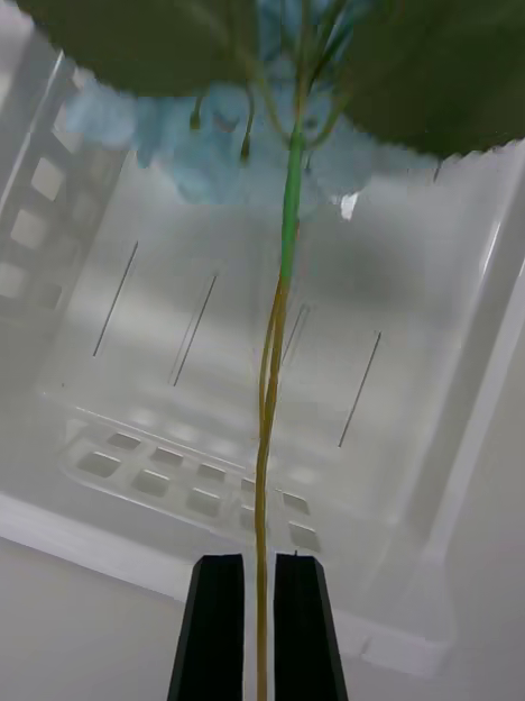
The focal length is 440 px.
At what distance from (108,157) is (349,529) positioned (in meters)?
0.25

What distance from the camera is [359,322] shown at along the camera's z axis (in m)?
0.28

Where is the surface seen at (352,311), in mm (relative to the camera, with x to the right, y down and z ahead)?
(56, -24, 275)

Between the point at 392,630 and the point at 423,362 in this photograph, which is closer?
the point at 392,630

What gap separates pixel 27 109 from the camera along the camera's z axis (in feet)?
0.58

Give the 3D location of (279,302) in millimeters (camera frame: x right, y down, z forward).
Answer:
(11, -29, 270)

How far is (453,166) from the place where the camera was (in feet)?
0.92

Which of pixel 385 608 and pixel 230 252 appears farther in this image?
pixel 230 252

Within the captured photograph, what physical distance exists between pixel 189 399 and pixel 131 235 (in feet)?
0.35

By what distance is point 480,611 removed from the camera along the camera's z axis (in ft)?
0.93

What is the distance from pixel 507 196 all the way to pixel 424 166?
60 millimetres

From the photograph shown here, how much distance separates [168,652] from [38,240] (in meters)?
0.25

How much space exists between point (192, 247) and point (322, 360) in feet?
0.35

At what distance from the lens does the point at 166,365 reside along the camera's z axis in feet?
0.88

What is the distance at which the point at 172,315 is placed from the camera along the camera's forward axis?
0.27 metres

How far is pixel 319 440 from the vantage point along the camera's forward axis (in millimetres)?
272

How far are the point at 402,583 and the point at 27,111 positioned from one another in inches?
10.13

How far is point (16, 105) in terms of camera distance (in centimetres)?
17.3

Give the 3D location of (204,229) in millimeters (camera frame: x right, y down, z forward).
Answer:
(-35, -74, 270)

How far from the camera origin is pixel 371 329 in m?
0.28
